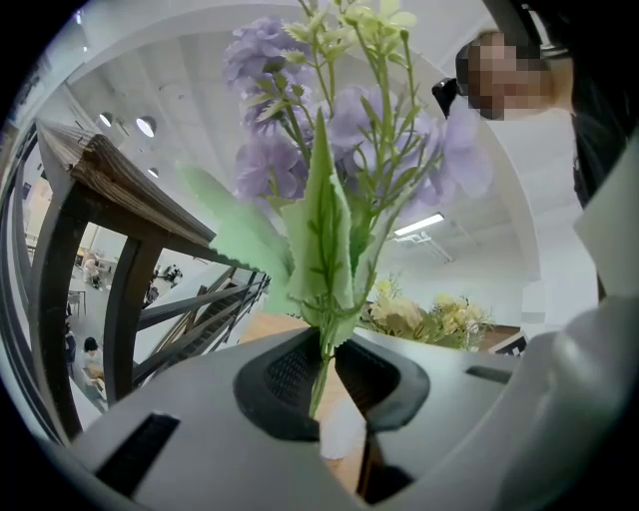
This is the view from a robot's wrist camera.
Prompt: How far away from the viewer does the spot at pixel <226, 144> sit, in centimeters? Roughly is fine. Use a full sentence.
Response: Seen from the camera, the spot at pixel <226, 144> lies at a depth of 224 centimeters.

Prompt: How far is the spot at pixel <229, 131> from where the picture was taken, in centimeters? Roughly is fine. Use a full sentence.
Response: From the viewpoint of this photo, the spot at pixel <229, 131> is 202 centimeters away.

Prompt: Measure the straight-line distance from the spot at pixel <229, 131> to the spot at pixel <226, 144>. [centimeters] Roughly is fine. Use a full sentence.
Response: The direct distance between the spot at pixel <229, 131> and the spot at pixel <226, 144> works out to 30 centimeters.

